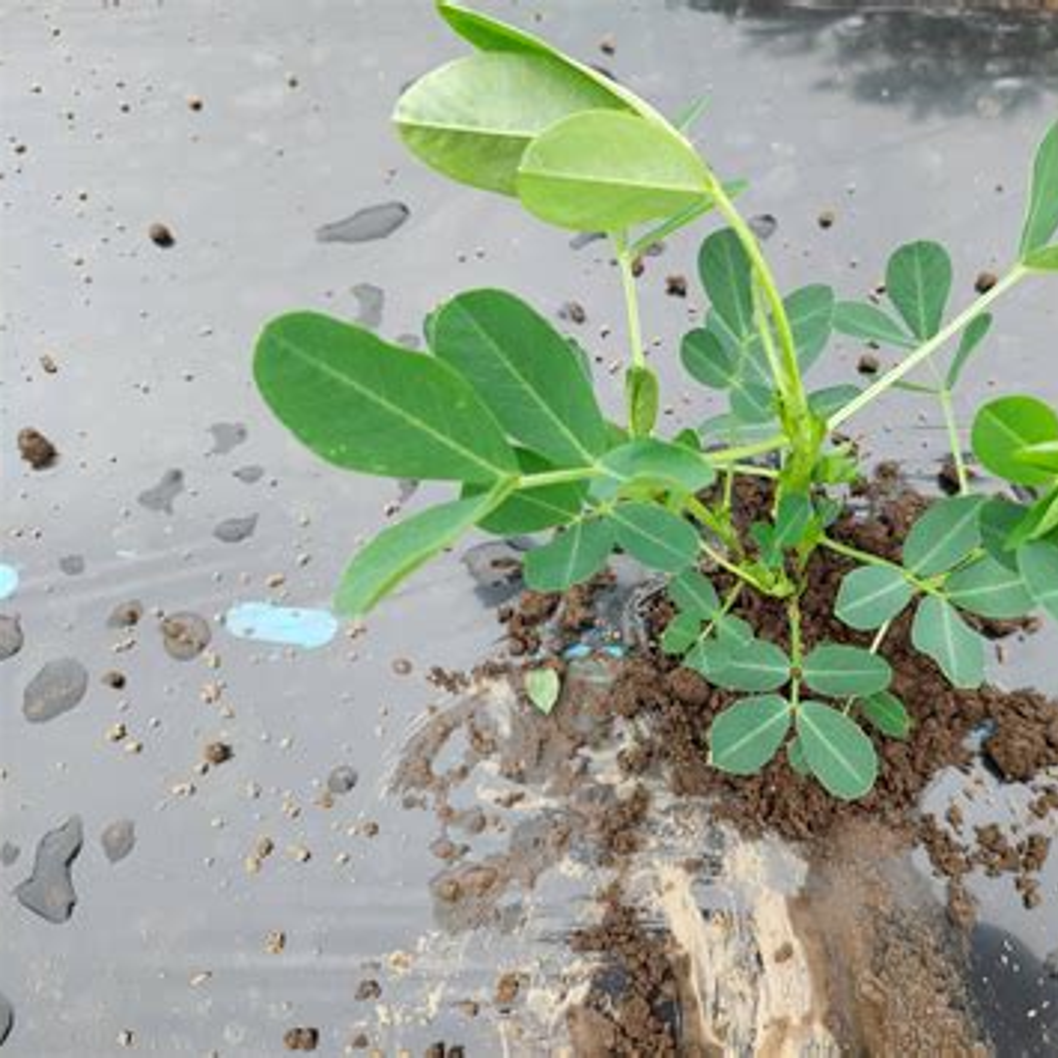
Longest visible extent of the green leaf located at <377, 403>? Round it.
About 2in.
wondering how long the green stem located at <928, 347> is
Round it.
About 2in.
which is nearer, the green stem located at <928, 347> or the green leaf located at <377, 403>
The green leaf.
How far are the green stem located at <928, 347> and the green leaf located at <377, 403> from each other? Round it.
About 5in.
